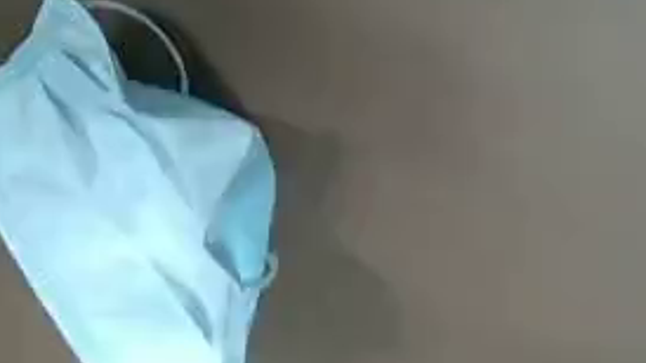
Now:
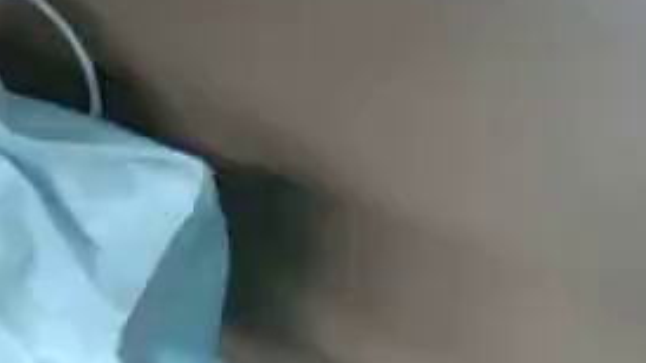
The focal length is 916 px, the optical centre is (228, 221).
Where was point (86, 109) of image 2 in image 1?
[178, 89]
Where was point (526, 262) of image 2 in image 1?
[474, 185]
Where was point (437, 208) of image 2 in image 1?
[413, 150]
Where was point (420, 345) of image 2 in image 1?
[408, 242]
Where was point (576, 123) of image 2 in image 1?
[499, 93]
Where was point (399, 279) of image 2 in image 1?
[391, 198]
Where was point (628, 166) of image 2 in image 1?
[535, 120]
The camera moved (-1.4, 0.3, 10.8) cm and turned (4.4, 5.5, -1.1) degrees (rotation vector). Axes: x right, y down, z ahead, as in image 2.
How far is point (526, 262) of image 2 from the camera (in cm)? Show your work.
Same point in image 1: (474, 185)
Lens distortion: small
Without the rotation = (474, 185) rotated by (-4.4, -5.5, 1.1) degrees = (382, 259)
Shift in x = 382 − 526 = -144 px
Pixels from centre = 382 − 228 = 154 px
Depth = (focal length × move right − pixels from centre × move ahead) ÷ shift = (916 × (-1.4) − 154 × 10.8) ÷ (-144) = (-1282.4 − 1663.2) ÷ (-144) = -2945.6 ÷ (-144) = 20.5 cm
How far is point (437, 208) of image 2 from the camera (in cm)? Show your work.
Same point in image 1: (413, 150)
Lens distortion: small
Without the rotation = (413, 150) rotated by (-4.4, -5.5, 1.1) degrees = (323, 224)
Shift in x = 323 − 437 = -114 px
Pixels from centre = 323 − 228 = 95 px
Depth = (focal length × move right − pixels from centre × move ahead) ÷ shift = (916 × (-1.4) − 95 × 10.8) ÷ (-114) = (-1282.4 − 1026) ÷ (-114) = -2308.4 ÷ (-114) = 20.2 cm
